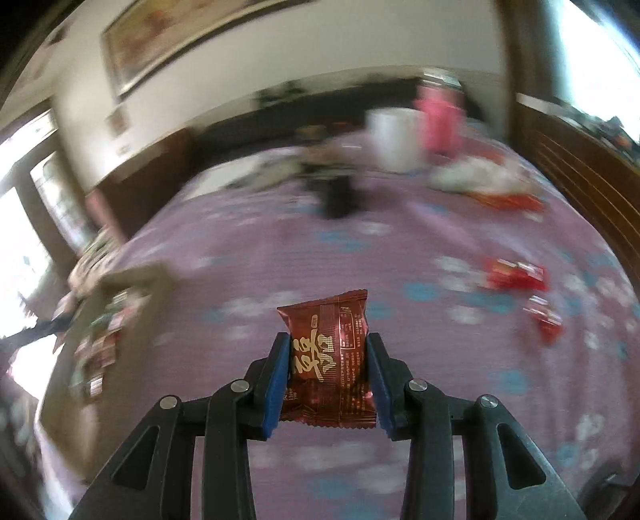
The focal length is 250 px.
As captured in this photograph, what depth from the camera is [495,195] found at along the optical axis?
0.834ft

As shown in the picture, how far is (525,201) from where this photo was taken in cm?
24.2

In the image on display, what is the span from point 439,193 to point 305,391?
29.6cm

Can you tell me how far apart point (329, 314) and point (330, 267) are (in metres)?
0.139

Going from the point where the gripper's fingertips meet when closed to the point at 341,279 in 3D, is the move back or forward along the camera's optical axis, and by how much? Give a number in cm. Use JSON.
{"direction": "forward", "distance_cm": 11.0}

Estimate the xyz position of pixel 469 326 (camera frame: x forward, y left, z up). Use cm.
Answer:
(17.2, -11.6, -4.1)

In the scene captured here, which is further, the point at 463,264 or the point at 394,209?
the point at 394,209

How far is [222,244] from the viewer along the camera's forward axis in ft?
1.082

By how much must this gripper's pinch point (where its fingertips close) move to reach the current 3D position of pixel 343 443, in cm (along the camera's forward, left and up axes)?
(0.5, -1.0, -7.4)

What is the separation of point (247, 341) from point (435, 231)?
0.226 metres

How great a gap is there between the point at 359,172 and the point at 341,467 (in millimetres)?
413

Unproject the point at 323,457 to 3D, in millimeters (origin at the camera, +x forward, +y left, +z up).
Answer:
(130, 2, -119)

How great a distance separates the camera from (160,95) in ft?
4.058

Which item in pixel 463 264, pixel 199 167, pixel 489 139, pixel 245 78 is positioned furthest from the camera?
pixel 199 167

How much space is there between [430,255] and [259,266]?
18.7 cm

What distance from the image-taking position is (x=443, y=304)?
0.634 ft

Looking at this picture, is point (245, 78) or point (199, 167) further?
point (199, 167)

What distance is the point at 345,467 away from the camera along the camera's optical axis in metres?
0.122

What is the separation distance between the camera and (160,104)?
130.4 cm

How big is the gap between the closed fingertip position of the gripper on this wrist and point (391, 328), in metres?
0.080

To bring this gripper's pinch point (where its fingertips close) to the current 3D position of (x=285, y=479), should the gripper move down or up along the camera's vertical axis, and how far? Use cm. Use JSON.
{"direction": "down", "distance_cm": 9.9}

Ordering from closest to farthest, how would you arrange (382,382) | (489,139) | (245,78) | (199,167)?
(382,382) → (489,139) → (245,78) → (199,167)

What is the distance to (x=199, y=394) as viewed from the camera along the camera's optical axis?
6.93 inches

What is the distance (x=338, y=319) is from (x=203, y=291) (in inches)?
8.48

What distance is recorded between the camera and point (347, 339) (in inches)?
4.25

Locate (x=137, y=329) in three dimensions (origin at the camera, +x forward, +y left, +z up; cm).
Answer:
(21.1, 21.0, -6.0)

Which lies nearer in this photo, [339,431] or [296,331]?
[296,331]
